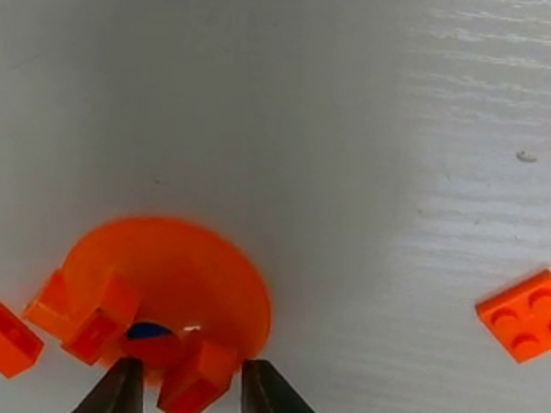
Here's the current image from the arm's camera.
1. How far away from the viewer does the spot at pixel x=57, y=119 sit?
The spot at pixel x=57, y=119 sits about 13.0 cm away.
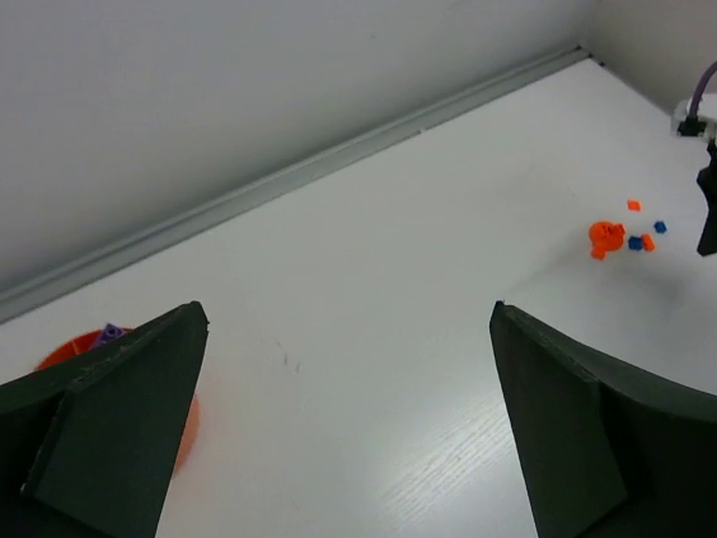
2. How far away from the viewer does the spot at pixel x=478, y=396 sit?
The spot at pixel x=478, y=396 sits about 55.8 cm away.
